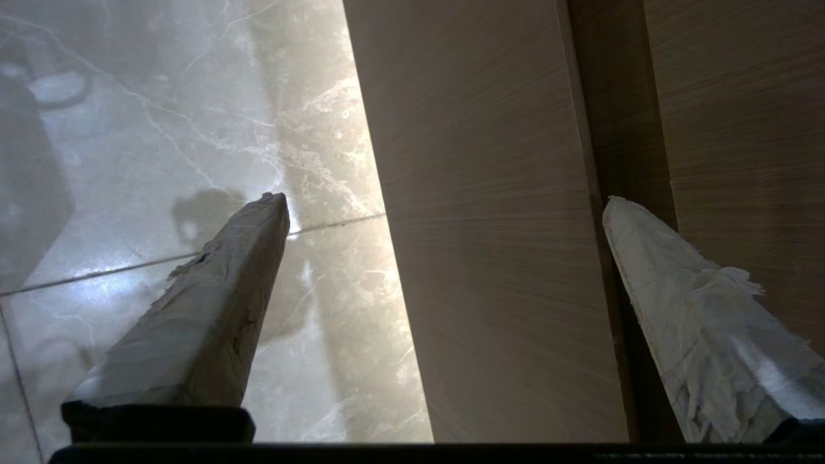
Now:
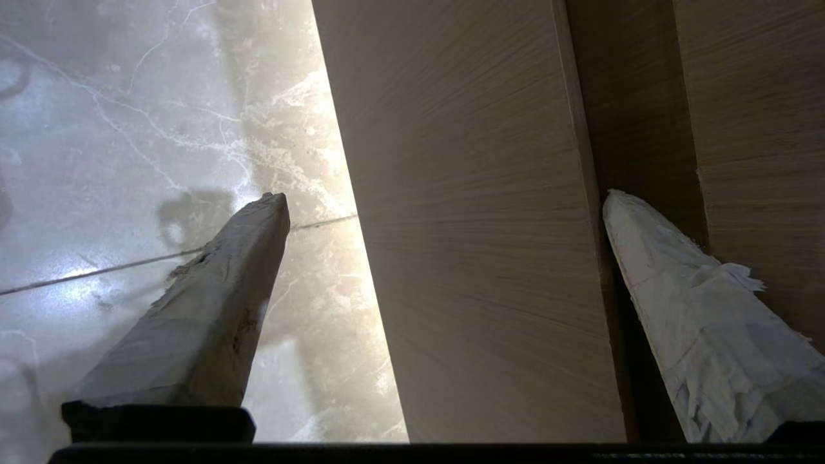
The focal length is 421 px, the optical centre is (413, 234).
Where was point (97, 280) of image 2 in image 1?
[144, 271]
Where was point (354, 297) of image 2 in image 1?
[377, 292]
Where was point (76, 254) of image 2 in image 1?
[127, 247]
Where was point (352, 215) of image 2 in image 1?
[376, 214]
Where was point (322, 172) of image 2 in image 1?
[348, 174]
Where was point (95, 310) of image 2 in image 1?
[143, 299]
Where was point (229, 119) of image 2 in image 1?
[264, 124]
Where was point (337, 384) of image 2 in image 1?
[360, 373]
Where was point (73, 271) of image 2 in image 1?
[124, 263]
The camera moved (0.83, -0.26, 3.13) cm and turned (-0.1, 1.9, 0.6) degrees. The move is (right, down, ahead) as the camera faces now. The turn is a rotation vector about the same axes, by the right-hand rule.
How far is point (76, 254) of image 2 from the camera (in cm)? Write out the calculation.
Match in image 1: (127, 247)
Lens distortion: small
Without the rotation = (127, 247) rotated by (0.1, -1.9, -0.6) degrees = (106, 250)
Parallax in x = 106 − 76 = 30 px
Pixels from centre = 106 − 413 = -307 px
Depth = (focal length × move right − pixels from centre × move ahead) / parallax = (421 × 0.83 − (-307) × 3.13) / 30 = (349.43 − (-960.91)) / 30 = 1310.34 / 30 = 43.7 cm
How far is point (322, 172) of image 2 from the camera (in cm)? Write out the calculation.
Match in image 1: (348, 174)
Lens distortion: small
Without the rotation = (348, 174) rotated by (0.1, -1.9, -0.6) degrees = (333, 174)
Parallax in x = 333 − 322 = 11 px
Pixels from centre = 333 − 413 = -80 px
Depth = (focal length × move right − pixels from centre × move ahead) / parallax = (421 × 0.83 − (-80) × 3.13) / 11 = (349.43 − (-250.4)) / 11 = 599.83 / 11 = 54.5 cm
